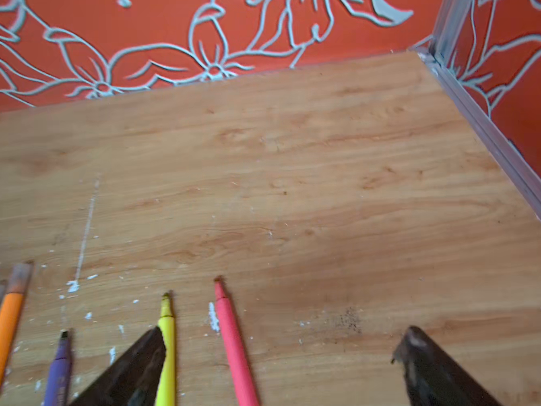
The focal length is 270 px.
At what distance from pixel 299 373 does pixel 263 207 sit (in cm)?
17.4

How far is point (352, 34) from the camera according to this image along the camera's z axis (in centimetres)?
50.3

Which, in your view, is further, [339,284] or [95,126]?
[95,126]

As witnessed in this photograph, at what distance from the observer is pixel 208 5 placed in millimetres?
457

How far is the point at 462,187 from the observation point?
1.072 ft

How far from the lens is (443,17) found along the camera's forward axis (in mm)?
479

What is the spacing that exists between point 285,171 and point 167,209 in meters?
0.167

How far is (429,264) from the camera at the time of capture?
284mm

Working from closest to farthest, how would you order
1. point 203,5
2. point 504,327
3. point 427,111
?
point 504,327
point 427,111
point 203,5

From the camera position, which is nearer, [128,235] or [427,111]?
[128,235]

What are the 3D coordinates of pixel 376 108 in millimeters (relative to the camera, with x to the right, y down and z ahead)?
(174, -145, 423)

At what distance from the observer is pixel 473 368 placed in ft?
0.766

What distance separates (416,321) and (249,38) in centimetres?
50.0

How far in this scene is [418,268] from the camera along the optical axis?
28.4cm

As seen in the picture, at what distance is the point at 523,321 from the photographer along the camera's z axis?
246 millimetres

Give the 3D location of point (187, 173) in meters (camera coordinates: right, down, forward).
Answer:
(-0.120, -0.042, 0.401)

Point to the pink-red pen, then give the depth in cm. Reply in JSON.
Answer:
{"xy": [235, 354], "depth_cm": 25.5}

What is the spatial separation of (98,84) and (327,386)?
2.073ft
